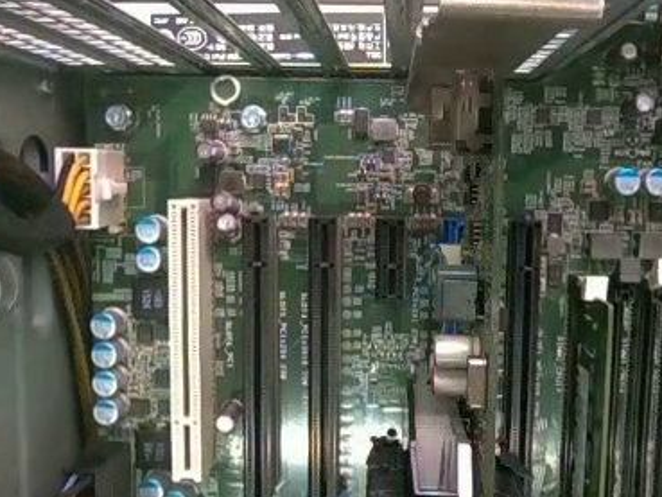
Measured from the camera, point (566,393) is 21.8 centimeters away.
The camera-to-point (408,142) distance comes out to 21.8 centimeters.
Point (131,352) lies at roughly 23.1 centimeters from the camera.
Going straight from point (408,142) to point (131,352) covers 10.9 centimeters.
